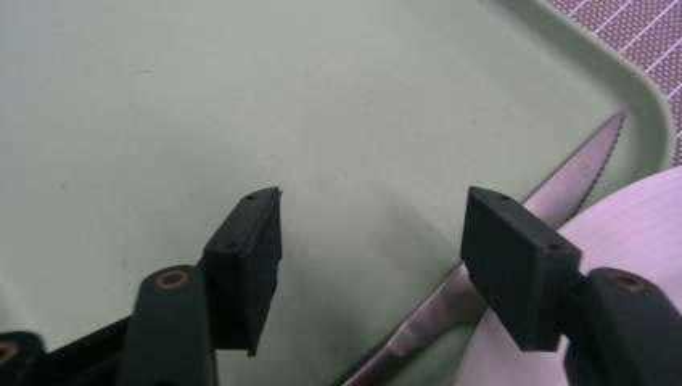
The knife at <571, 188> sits 135 millimeters from the camera.
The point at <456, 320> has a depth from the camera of 131 millimeters.
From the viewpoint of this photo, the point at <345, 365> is 137 millimeters away.
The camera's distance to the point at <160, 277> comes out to 68 millimeters.
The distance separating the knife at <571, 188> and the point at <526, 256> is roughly 84 millimeters.
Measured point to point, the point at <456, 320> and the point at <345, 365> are 46 millimeters apart.
